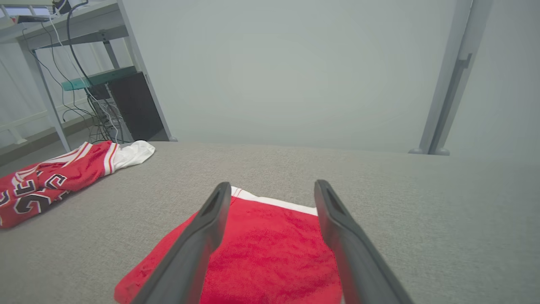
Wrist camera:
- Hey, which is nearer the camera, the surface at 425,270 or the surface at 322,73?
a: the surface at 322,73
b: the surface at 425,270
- b: the surface at 425,270
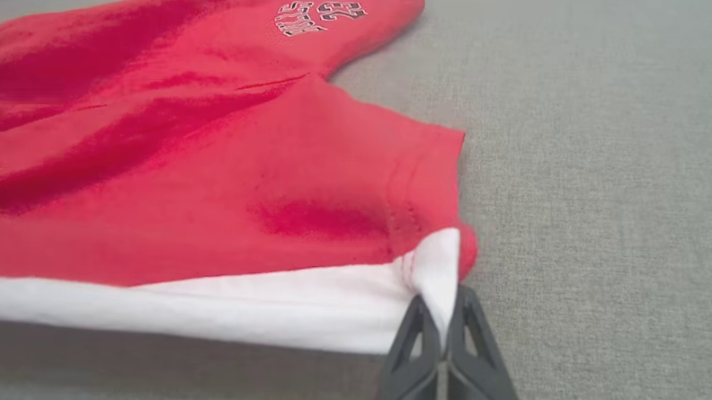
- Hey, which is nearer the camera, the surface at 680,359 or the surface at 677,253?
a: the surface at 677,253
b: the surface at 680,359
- b: the surface at 680,359
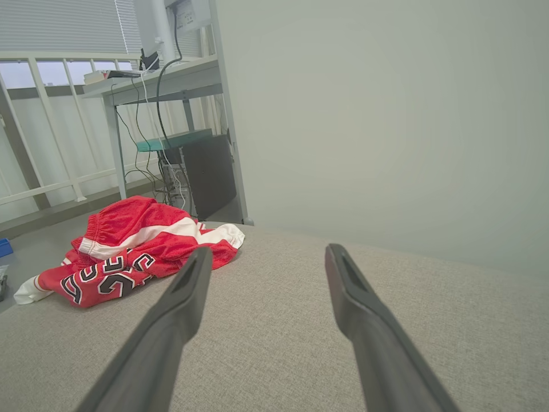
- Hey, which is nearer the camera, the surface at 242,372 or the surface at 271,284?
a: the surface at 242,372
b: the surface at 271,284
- a: the surface at 242,372
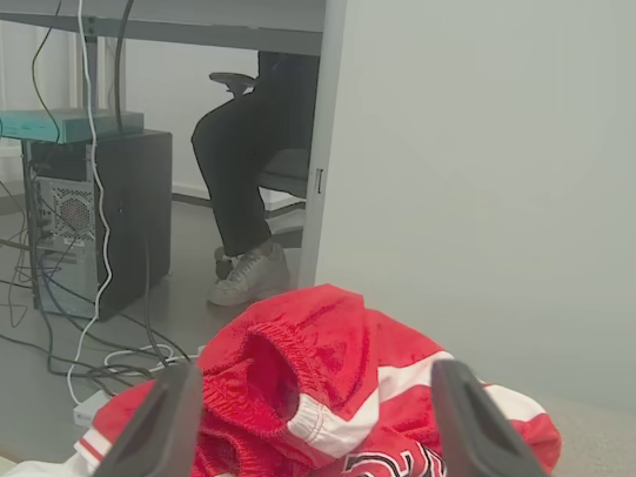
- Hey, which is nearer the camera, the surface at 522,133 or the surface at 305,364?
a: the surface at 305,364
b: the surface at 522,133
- a: the surface at 305,364
